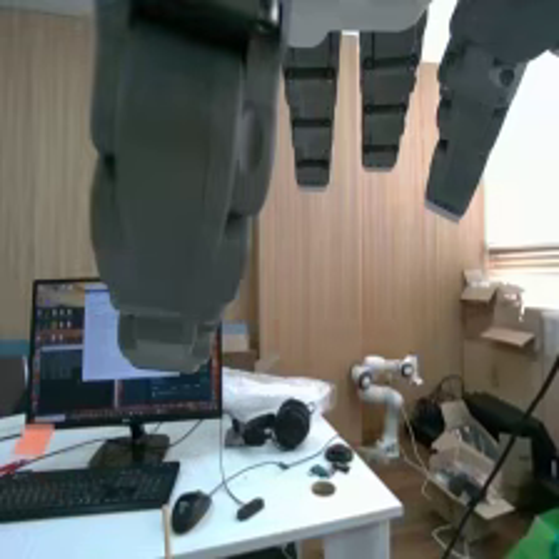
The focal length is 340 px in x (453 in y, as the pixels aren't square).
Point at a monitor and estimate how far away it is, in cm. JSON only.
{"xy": [81, 375], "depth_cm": 96.9}
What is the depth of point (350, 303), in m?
2.76
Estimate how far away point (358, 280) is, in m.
2.79
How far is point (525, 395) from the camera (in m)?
2.54
